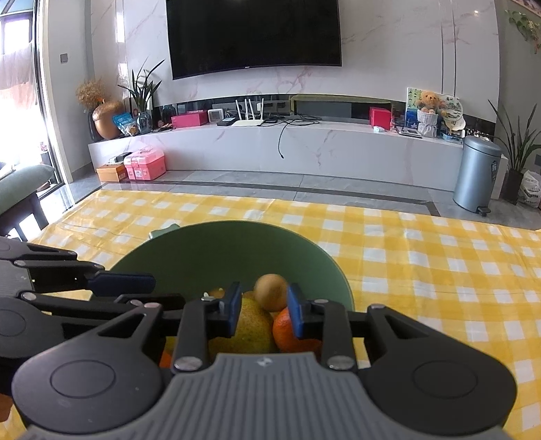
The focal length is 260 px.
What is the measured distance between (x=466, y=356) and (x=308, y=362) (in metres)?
0.05

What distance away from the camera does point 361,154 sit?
1.45 metres

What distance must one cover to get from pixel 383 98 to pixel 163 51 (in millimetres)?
1653

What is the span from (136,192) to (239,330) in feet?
1.58

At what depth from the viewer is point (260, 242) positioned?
0.793ft

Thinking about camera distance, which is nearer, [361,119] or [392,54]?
[392,54]

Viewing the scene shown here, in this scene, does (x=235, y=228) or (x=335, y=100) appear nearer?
(x=235, y=228)

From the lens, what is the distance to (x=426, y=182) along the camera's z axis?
1.39 metres

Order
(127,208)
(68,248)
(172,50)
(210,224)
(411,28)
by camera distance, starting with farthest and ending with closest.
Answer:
(172,50) > (411,28) > (127,208) > (68,248) > (210,224)

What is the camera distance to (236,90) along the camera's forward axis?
168.4cm

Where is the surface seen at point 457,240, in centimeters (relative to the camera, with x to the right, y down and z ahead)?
(28.8, 3.0, 32.3)

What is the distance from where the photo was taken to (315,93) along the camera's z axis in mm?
1562

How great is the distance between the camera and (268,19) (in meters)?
1.28

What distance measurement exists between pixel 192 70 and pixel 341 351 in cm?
197.6

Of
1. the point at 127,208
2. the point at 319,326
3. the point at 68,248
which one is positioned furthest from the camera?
the point at 127,208

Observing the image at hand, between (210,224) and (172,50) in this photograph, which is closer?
(210,224)

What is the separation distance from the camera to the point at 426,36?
1.12 metres

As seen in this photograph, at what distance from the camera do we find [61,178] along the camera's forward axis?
1985mm

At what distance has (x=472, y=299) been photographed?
0.23m

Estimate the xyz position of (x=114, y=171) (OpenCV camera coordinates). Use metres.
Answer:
(-1.227, -0.389, 1.761)

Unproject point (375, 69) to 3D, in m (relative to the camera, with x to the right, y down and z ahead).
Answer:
(0.673, -0.961, 1.361)

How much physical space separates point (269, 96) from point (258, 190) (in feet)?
2.35

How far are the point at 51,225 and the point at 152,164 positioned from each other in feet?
4.57
